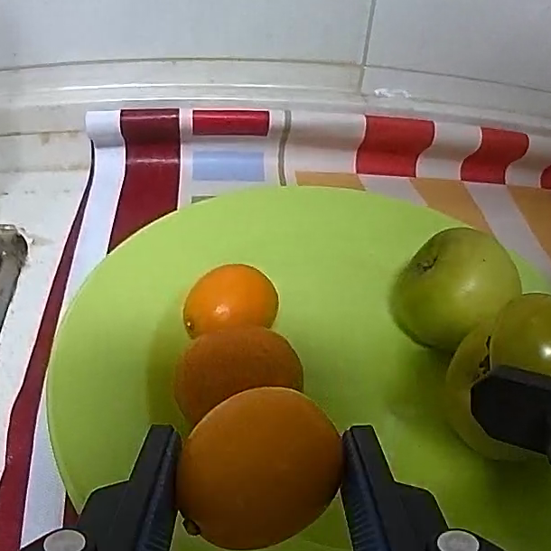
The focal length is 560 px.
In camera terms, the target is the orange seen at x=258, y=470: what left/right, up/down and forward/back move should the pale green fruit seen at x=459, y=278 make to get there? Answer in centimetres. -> left: 7.2 cm; down: 4.0 cm; back: 9.0 cm
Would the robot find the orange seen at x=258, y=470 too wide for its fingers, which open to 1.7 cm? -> yes
